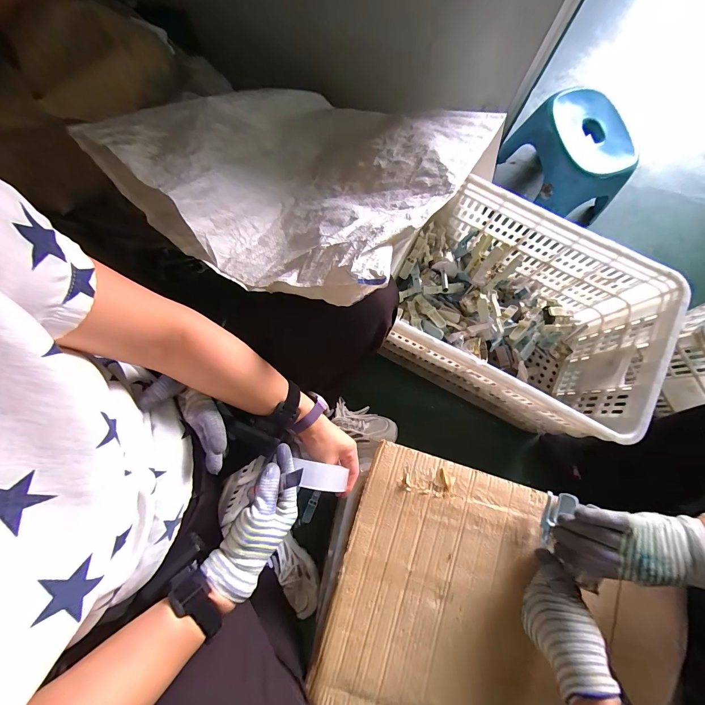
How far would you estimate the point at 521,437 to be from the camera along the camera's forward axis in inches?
32.59

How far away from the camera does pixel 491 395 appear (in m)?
0.729

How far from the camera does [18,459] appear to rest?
202 millimetres

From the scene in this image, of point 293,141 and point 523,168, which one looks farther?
point 523,168

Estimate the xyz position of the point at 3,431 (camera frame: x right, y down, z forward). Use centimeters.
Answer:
(-21.0, 4.7, 19.5)

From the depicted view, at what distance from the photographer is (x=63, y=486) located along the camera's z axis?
219 millimetres

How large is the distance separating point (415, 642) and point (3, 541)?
0.512 metres

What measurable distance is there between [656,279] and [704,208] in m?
0.668

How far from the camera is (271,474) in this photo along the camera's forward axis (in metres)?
0.397

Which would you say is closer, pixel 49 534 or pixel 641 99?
pixel 49 534

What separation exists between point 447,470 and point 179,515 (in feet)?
1.247

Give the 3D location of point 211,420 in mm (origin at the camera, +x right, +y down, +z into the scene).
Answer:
(-167, 80, 383)

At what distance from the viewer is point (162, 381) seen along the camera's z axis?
375mm

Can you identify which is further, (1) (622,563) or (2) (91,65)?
(2) (91,65)

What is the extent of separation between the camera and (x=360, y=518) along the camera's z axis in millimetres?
503

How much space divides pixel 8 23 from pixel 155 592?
91.0cm

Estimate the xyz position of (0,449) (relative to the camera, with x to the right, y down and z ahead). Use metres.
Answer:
(-0.212, 0.059, 0.196)

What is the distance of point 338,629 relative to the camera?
18.65 inches

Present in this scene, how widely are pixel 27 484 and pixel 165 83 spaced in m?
0.754

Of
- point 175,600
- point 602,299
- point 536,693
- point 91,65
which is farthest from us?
point 602,299

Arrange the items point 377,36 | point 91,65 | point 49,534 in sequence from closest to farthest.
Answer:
point 49,534, point 91,65, point 377,36

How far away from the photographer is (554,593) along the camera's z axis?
0.427 metres

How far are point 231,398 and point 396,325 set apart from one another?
1.001ft
